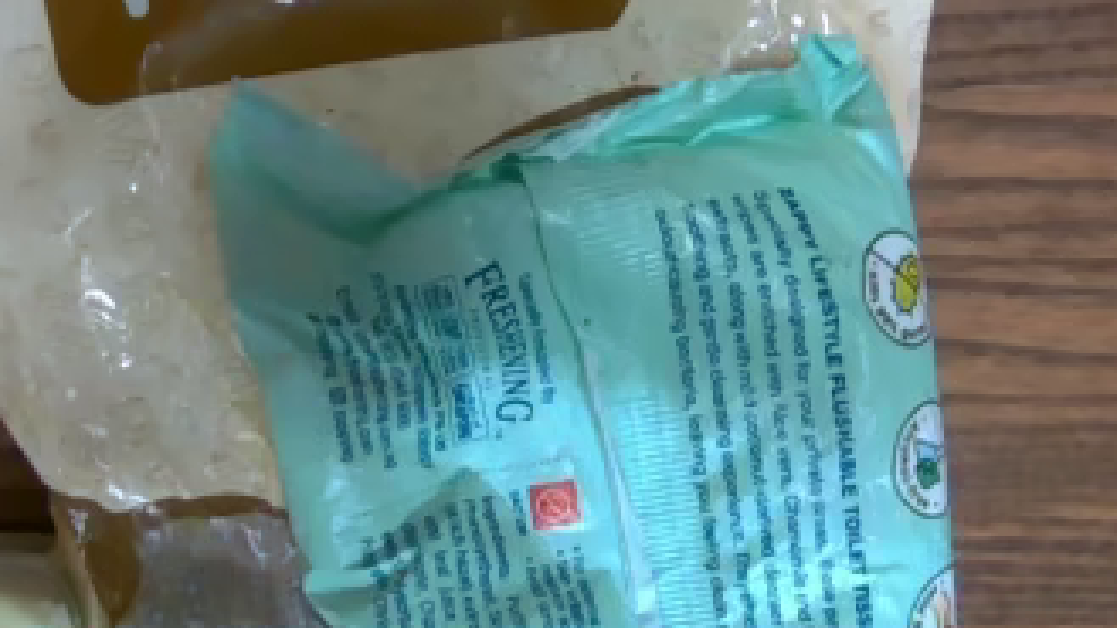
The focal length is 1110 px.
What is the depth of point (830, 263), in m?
0.115
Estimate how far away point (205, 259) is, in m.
0.121
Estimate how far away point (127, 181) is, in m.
0.120
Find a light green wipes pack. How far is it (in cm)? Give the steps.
Location: (592, 354)
Edges: (315, 604), (949, 531)
Size in the image = sqrt((949 - 315)^2 + (604 - 531)^2) = 638 px
Actual size: about 7.1 cm
Depth = focal length * actual size / size in the image = 1110 * 7.1 / 638 = 12.4 cm
